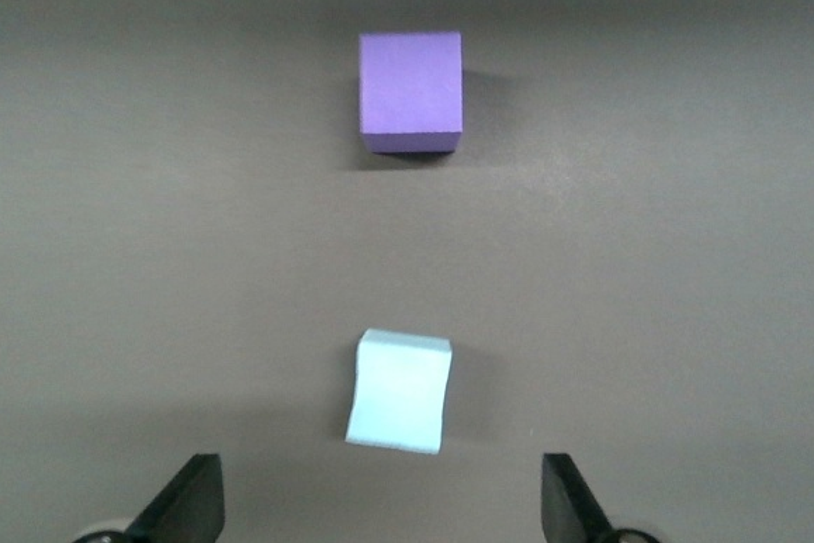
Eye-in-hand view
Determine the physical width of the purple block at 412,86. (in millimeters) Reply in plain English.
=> In reality, the purple block at 412,86 is 64 mm wide.
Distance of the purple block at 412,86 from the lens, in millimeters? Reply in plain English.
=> Along the camera's viewing axis, the purple block at 412,86 is 333 mm out.
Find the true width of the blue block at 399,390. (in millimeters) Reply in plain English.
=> Side to side, the width of the blue block at 399,390 is about 61 mm.
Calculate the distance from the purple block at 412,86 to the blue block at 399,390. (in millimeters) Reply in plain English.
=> The purple block at 412,86 and the blue block at 399,390 sit about 194 mm from each other.
